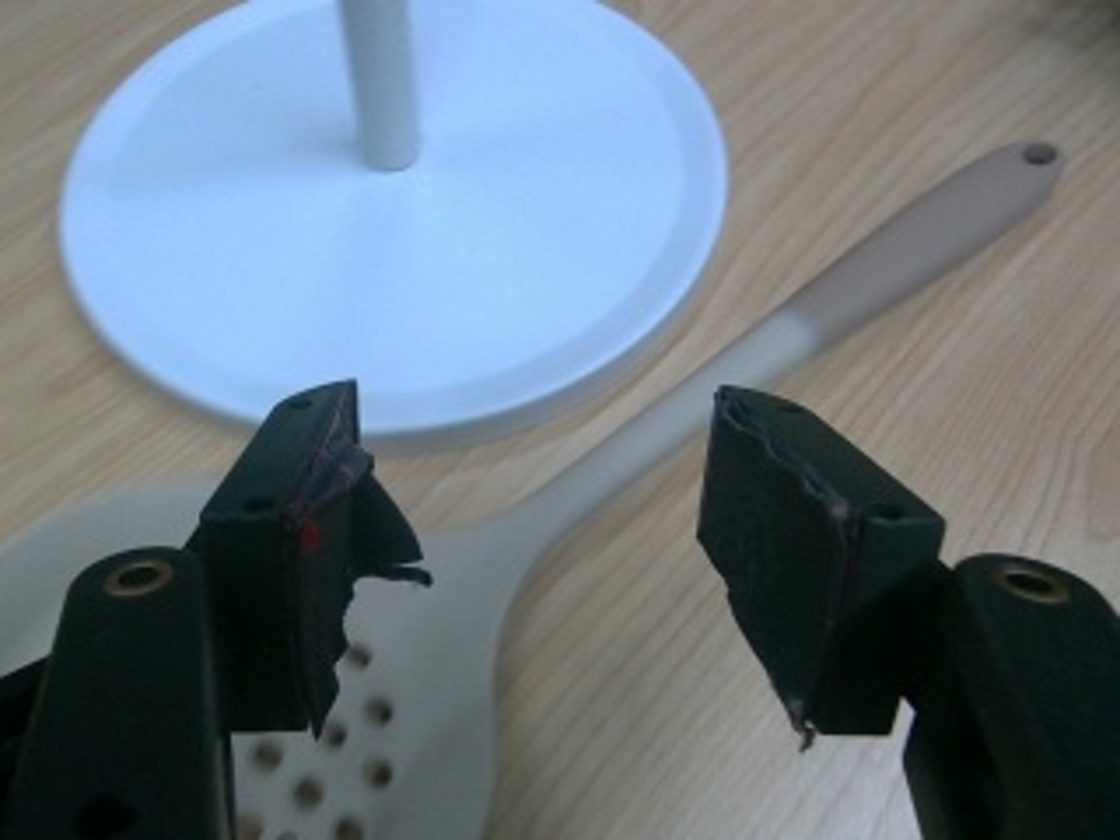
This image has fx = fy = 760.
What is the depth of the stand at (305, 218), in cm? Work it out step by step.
Physical size: about 20.4 cm
Opposite edges: (61, 218), (722, 218)
Size in the image = 722 - 61 = 661 px
Depth = focal length * physical size / size in the image = 760 * 20.4 / 661 = 23.5 cm
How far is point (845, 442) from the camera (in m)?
0.09
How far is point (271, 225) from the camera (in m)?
0.23
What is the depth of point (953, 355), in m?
0.21
